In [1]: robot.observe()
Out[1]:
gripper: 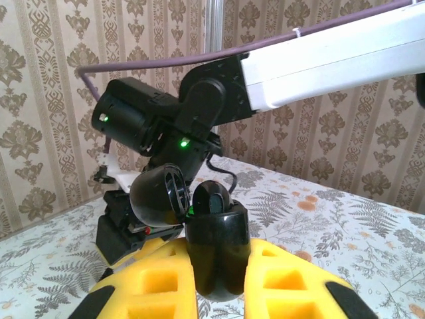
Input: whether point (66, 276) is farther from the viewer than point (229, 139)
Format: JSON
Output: {"value": false}
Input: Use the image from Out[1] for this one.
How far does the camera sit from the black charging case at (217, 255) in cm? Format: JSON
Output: {"value_cm": 7.2}
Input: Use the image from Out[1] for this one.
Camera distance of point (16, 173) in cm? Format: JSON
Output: {"value_cm": 48.2}
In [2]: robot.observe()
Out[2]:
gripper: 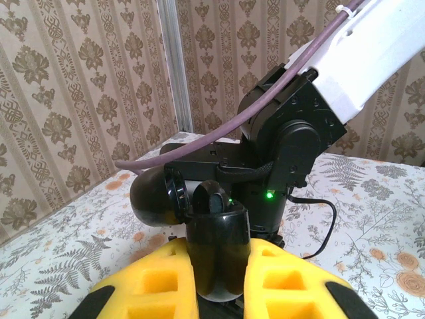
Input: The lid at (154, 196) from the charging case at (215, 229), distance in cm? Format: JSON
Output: {"value_cm": 2.1}
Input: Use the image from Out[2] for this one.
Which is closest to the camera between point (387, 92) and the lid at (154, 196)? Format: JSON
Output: {"value": "lid at (154, 196)"}
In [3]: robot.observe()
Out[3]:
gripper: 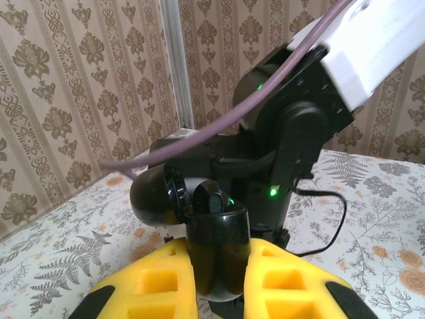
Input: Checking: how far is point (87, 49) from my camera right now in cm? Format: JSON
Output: {"value_cm": 60.4}
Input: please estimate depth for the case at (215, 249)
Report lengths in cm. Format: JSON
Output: {"value_cm": 7.3}
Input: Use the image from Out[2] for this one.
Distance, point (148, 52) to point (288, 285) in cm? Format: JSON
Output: {"value_cm": 82.0}
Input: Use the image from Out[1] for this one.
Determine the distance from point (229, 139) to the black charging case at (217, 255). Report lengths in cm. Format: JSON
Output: {"value_cm": 85.9}
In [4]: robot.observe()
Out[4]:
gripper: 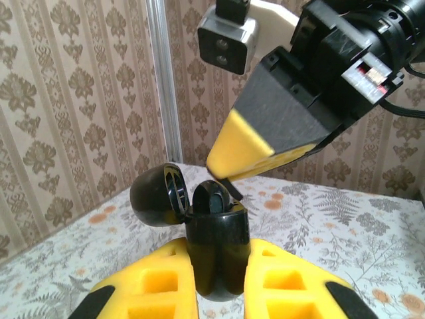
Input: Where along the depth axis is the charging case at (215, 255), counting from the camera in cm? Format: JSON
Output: {"value_cm": 7.2}
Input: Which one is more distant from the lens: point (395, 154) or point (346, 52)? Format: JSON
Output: {"value": "point (395, 154)"}
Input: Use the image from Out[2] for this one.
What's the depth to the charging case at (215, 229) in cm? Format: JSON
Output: {"value_cm": 7.3}
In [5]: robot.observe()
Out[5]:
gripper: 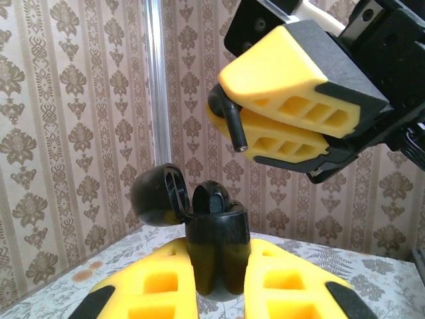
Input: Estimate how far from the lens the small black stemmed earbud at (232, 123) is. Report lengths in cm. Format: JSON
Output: {"value_cm": 10.3}
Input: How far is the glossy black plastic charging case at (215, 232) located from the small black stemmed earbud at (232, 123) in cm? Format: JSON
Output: {"value_cm": 4.7}
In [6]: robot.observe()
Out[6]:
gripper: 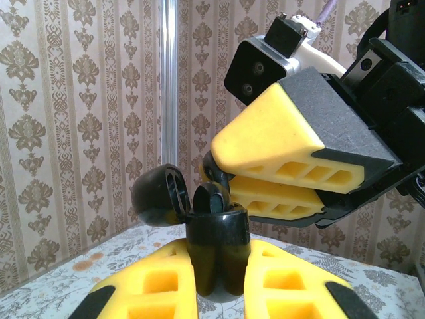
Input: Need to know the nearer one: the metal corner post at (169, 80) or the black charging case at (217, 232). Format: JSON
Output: {"value": "black charging case"}
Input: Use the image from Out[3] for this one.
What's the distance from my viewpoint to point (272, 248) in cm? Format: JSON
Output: {"value_cm": 8.0}
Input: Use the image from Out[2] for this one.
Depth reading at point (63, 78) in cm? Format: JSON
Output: {"value_cm": 57.2}
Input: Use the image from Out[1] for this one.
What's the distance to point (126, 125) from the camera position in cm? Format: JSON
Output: {"value_cm": 27.0}
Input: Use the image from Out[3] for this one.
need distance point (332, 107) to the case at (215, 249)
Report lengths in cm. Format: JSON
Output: {"value_cm": 14.3}
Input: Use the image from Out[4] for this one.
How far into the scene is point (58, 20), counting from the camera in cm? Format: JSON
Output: {"value_cm": 54.7}
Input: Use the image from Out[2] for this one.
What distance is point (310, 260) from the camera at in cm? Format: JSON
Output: {"value_cm": 39.8}
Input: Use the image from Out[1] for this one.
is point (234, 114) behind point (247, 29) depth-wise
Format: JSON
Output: {"value": false}
